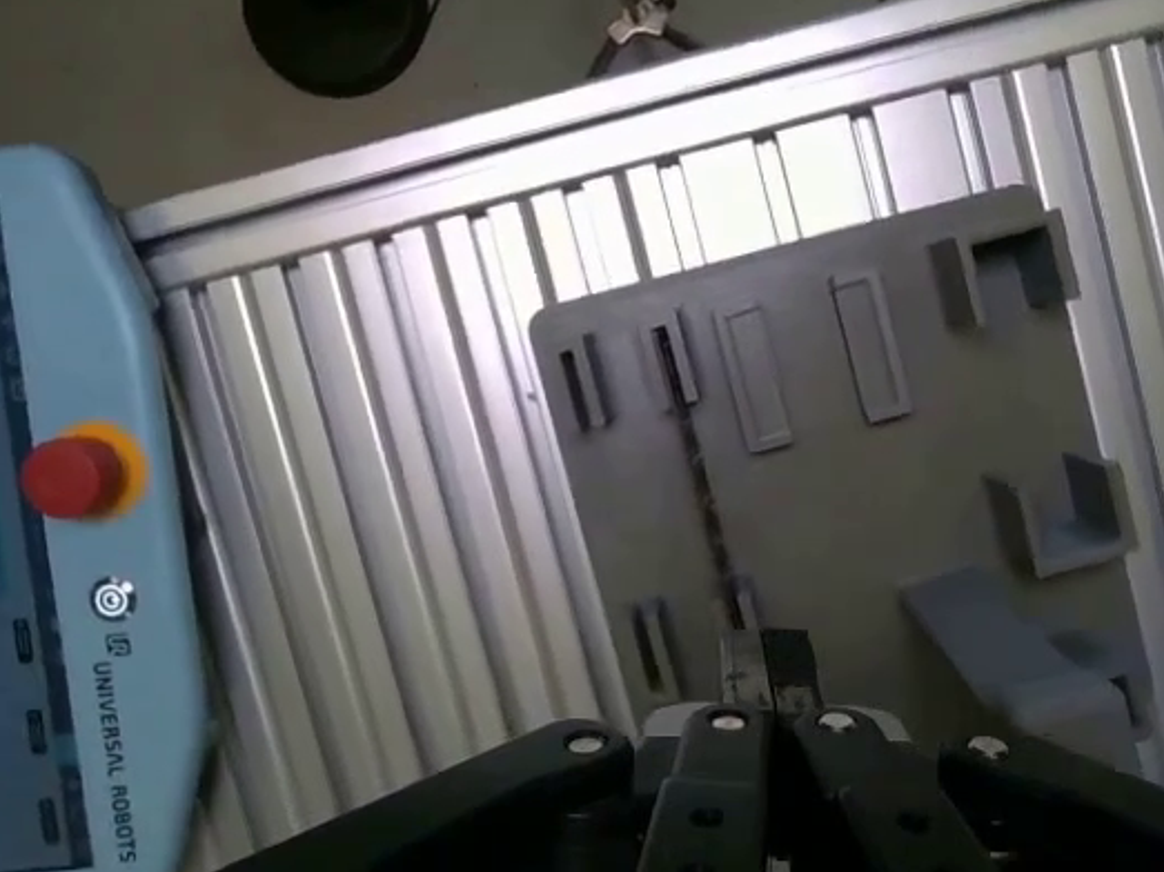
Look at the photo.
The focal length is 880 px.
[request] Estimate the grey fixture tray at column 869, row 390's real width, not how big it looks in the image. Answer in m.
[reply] roughly 0.197 metres
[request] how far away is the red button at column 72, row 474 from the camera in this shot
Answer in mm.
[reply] Somewhere near 310 millimetres.
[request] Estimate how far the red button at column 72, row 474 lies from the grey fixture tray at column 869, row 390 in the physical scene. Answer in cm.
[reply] Somewhere around 29.2 centimetres.
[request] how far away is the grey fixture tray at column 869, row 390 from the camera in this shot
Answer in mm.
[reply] It's roughly 340 millimetres from the lens.
